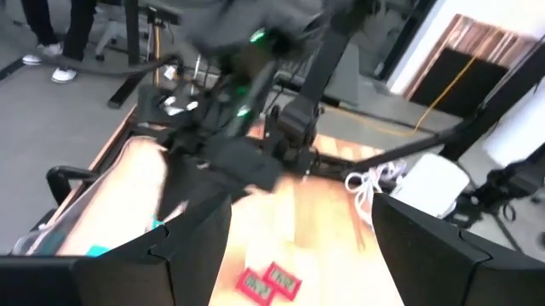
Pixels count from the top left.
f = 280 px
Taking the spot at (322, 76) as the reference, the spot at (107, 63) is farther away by 5.4 ft.
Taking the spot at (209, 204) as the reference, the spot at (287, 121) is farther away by 1.6 ft.
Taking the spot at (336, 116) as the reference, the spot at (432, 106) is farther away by 2.6 ft.
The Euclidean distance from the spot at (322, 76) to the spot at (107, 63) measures 7.5 ft.
